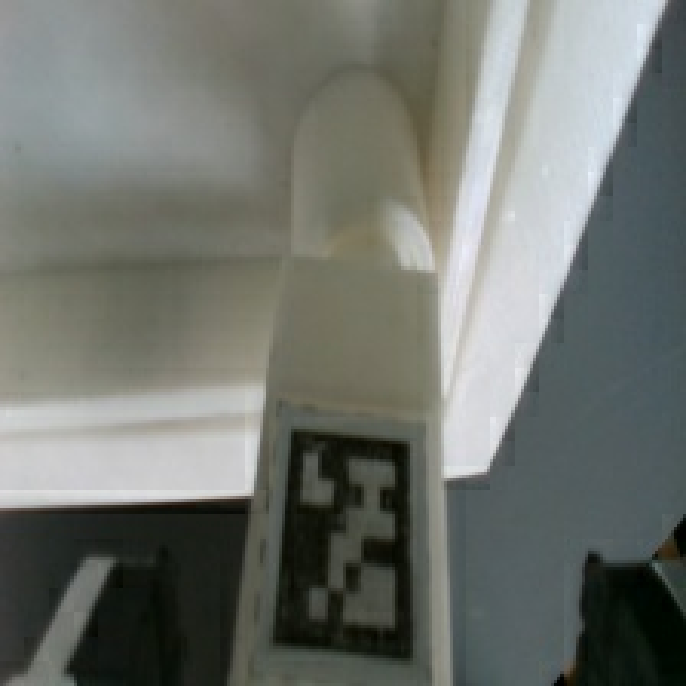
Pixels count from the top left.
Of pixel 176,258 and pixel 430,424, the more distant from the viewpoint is pixel 176,258.
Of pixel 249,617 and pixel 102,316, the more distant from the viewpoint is pixel 102,316.
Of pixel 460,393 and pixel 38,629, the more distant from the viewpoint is pixel 38,629.
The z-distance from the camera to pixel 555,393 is one hundred ninety-three millimetres.
